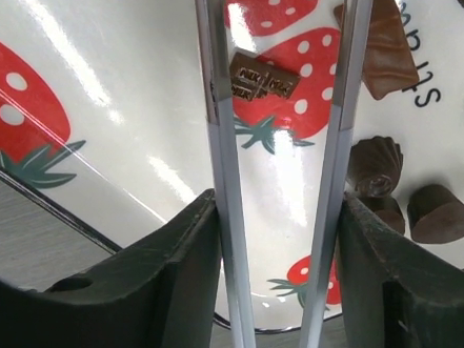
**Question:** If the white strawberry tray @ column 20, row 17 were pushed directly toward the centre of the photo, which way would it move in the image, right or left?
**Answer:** Right.

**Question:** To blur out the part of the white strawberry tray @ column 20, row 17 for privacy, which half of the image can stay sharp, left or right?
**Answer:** Right.

